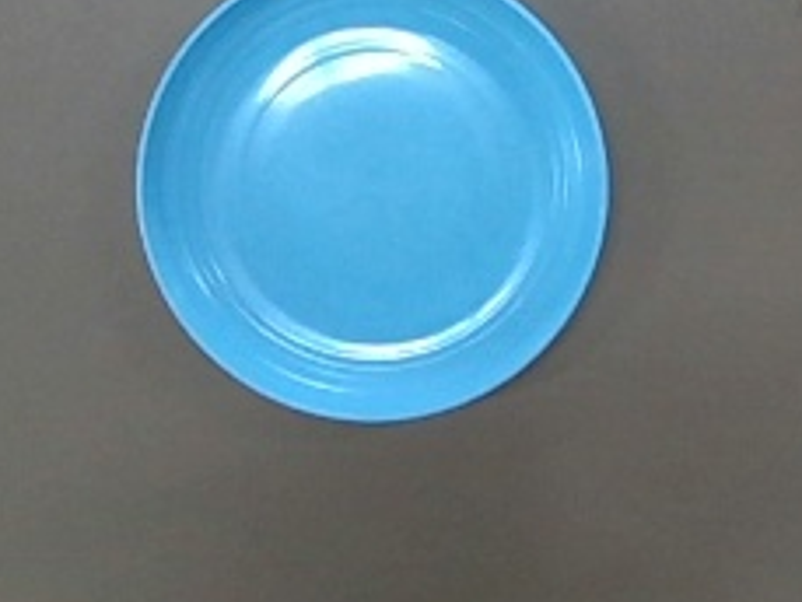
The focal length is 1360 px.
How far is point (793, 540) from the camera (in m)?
0.597
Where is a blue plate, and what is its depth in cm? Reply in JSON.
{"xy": [369, 148], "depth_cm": 58.5}
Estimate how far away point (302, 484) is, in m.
0.599
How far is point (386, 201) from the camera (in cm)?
58.6
